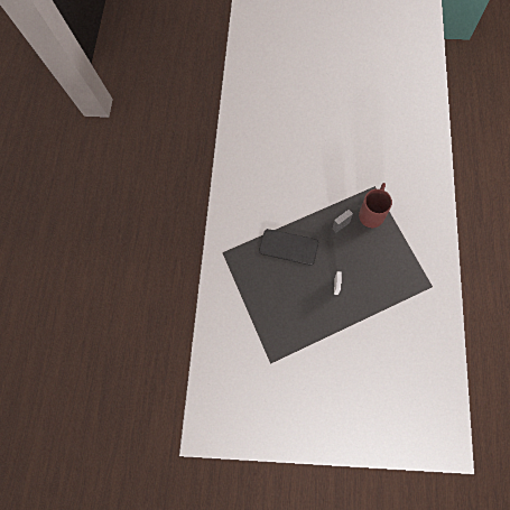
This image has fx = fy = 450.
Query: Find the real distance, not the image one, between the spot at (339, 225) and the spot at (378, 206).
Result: ~14 centimeters
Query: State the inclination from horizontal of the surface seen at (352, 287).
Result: ~0 degrees
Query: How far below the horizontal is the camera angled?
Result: ~73 degrees
